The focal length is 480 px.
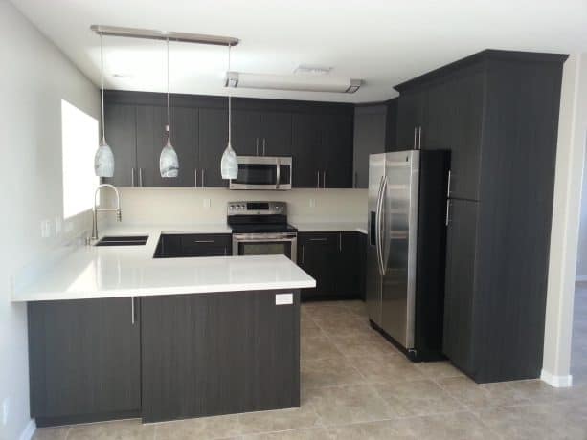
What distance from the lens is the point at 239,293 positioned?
289cm

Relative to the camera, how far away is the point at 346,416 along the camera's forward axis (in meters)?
3.00

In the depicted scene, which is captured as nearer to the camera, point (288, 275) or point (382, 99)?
point (288, 275)

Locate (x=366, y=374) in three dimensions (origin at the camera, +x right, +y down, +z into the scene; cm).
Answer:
(56, 118, 365)

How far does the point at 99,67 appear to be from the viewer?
3.93m

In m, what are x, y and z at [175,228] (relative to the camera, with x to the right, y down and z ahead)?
(-1.35, 0.09, 5.48)

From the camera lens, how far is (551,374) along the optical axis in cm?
350

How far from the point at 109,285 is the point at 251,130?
3.19 metres

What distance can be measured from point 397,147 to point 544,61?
1.51 m

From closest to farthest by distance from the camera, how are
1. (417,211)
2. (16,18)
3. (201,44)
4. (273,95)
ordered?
(16,18)
(201,44)
(417,211)
(273,95)

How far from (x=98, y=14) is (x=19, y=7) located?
384 mm

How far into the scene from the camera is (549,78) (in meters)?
3.38

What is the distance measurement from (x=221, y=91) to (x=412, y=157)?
228cm

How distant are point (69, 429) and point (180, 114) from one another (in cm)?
348

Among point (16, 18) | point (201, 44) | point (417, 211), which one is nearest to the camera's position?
point (16, 18)

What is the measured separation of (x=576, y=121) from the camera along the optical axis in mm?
3303

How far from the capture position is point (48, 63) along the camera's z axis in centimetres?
311

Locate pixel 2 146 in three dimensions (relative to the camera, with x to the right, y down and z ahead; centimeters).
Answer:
(-144, -36, 237)

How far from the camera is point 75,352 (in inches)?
109

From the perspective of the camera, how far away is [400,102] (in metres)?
4.54

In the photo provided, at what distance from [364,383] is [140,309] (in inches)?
67.6

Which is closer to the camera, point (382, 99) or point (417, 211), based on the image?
point (417, 211)

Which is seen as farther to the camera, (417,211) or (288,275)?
(417,211)
